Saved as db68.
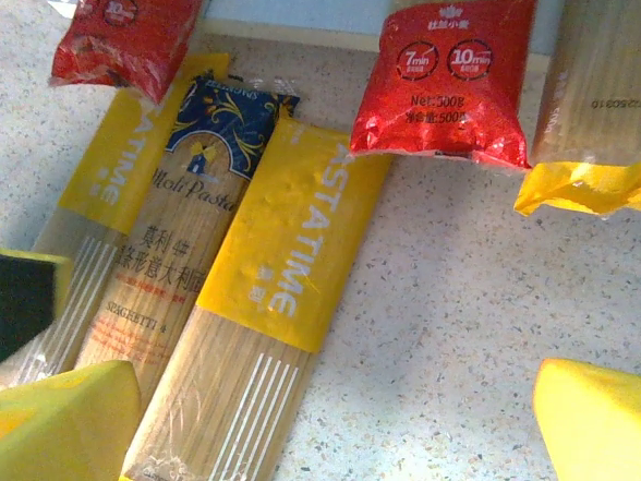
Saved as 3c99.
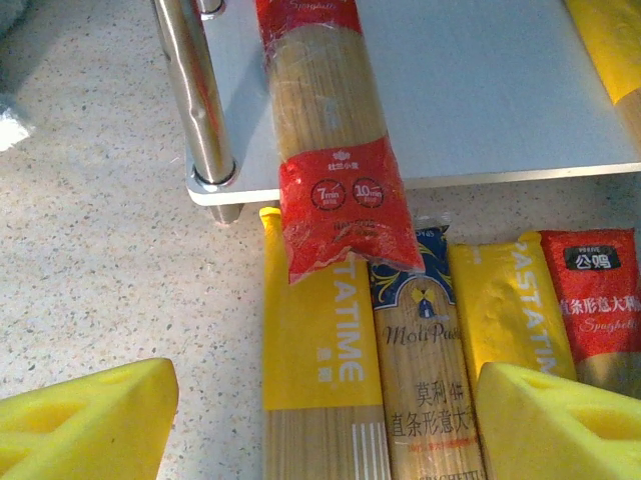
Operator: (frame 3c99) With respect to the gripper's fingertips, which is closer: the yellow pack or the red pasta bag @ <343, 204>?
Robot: red pasta bag
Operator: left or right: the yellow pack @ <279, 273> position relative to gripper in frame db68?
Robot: left
